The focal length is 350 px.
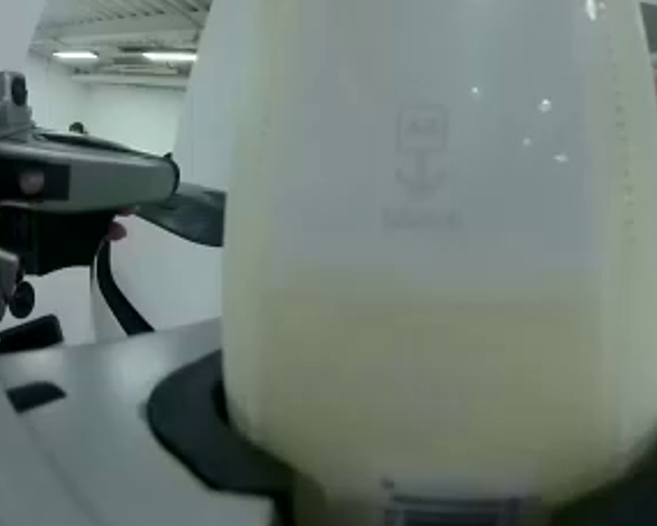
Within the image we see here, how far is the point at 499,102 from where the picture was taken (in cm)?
5.5

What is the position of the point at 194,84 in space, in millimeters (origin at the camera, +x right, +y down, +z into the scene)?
(-635, -734, 1434)

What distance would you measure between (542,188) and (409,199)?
0.03 metres

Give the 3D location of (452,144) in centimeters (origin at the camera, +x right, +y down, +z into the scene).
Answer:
(2.2, -2.1, 5.8)

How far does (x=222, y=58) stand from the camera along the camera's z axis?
1364 mm

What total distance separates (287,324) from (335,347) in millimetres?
10

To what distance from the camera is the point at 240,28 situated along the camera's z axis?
1315 millimetres

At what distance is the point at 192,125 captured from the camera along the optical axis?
1451mm

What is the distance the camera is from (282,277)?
0.07m

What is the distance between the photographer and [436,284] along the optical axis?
0.209 feet

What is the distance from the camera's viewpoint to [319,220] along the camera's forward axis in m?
0.07

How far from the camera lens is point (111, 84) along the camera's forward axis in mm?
3990

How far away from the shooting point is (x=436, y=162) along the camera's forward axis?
60 mm

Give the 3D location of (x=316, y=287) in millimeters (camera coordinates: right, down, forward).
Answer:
(-2, 5, 70)

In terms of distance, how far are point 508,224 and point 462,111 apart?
0.076ft

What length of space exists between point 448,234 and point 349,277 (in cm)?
2.0
